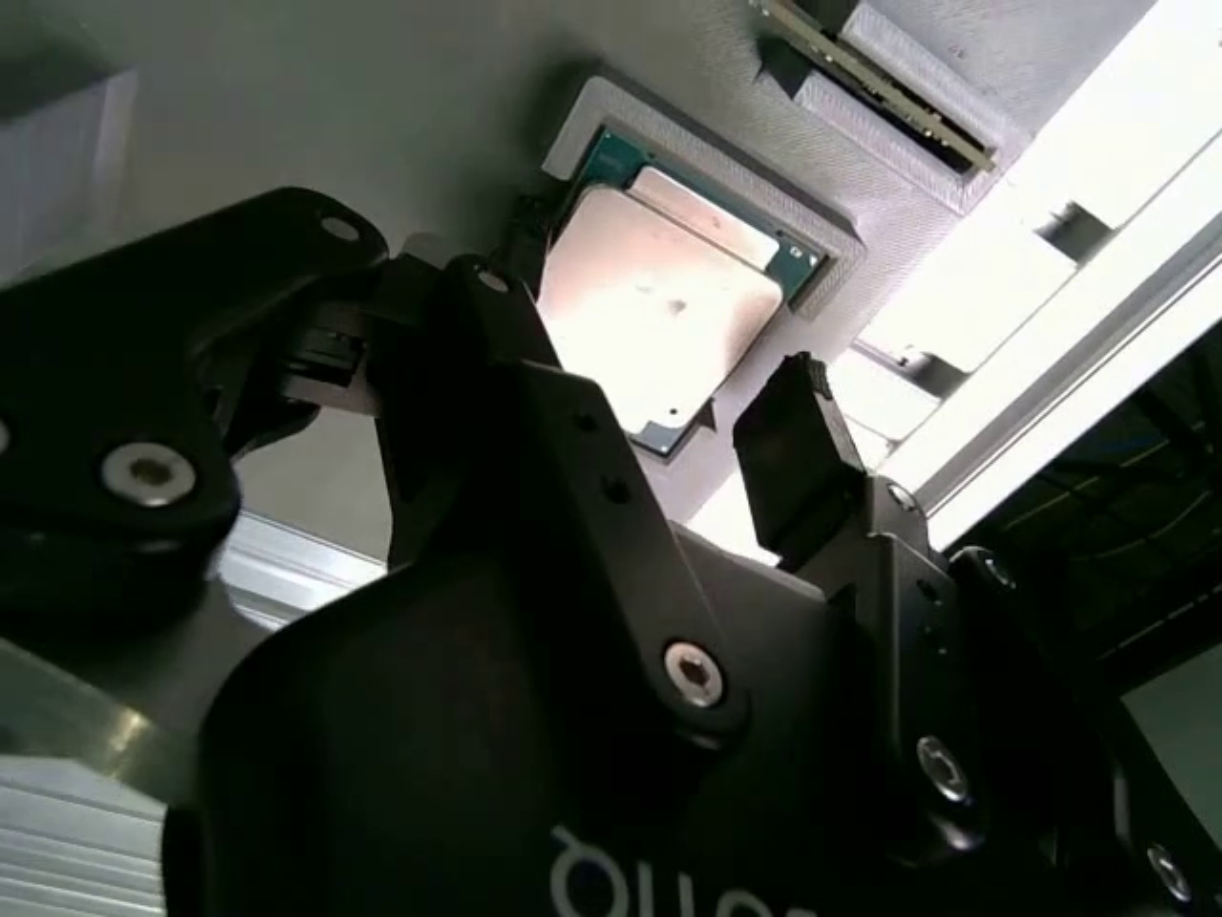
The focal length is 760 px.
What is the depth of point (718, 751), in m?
0.06
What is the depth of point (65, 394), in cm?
6.4
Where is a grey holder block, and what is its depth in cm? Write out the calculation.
Location: (65, 113)
Edges: (67, 56), (67, 239)
Span in the image = 239 − 56 = 183 px
Actual span ≈ 3.1 cm
Distance from the camera = focal length × actual span / span in the image = 760 × 3.1 / 183 = 12.9 cm
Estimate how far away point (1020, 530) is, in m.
1.31
